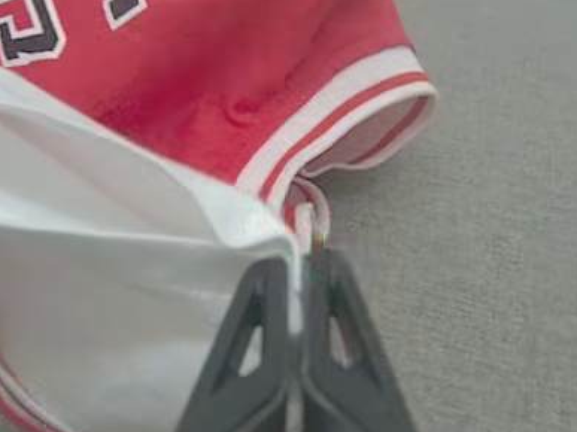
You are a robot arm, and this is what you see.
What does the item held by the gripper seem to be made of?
It seems to be made of soft, thin fabric.
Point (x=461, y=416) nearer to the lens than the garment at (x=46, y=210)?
no
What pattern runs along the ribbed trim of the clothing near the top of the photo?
The trim has red and white stripes.
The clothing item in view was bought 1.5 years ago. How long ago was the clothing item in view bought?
1.5 years ago
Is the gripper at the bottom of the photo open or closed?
The gripper is closed, with its fingers pinching some fabric.
